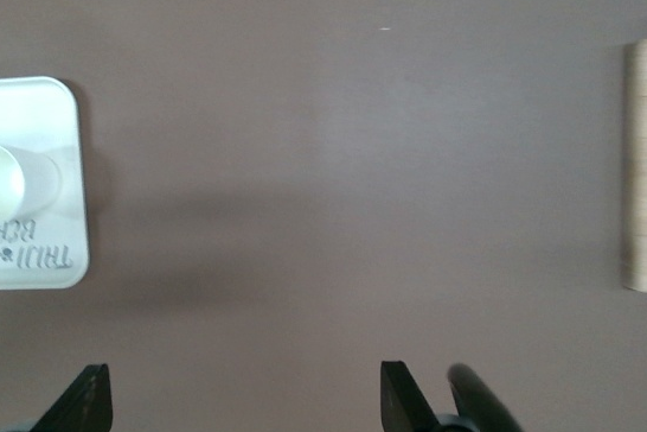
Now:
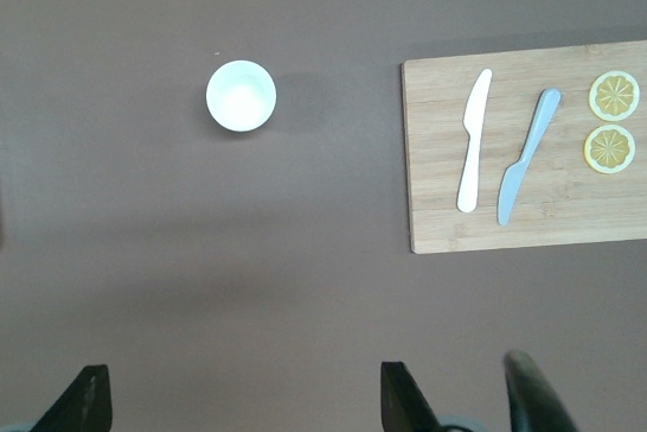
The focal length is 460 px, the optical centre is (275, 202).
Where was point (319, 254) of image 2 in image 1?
[502, 286]
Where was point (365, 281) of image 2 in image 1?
[560, 322]
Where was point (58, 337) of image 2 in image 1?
[165, 378]
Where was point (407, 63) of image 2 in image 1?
[643, 43]
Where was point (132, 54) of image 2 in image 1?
[272, 27]
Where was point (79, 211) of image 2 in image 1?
[197, 226]
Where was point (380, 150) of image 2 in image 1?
[591, 156]
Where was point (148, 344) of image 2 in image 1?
[278, 391]
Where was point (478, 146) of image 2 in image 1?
out of view
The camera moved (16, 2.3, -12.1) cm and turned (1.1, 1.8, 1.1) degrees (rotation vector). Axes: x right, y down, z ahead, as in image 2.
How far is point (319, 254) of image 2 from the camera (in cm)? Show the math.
In image 1: (502, 286)
Lens distortion: small
Without the rotation = (502, 286) rotated by (-1.1, -1.8, -1.1) degrees = (487, 290)
Disparity in x = 487 - 319 = 168 px
Pixels from centre = 487 - 275 = 212 px
Depth = (focal length × move right - pixels from centre × move ahead) / disparity = (460 × 16 - 212 × (-12.1)) / 168 = (7360 - (-2565.2)) / 168 = 9925.2 / 168 = 59.1 cm
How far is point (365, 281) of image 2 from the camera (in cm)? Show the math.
In image 1: (560, 322)
Lens distortion: small
Without the rotation = (560, 322) rotated by (-1.1, -1.8, -1.1) degrees = (544, 324)
Disparity in x = 544 - 365 = 179 px
Pixels from centre = 544 - 275 = 269 px
Depth = (focal length × move right - pixels from centre × move ahead) / disparity = (460 × 16 - 269 × (-12.1)) / 179 = (7360 - (-3254.9)) / 179 = 10614.9 / 179 = 59.3 cm
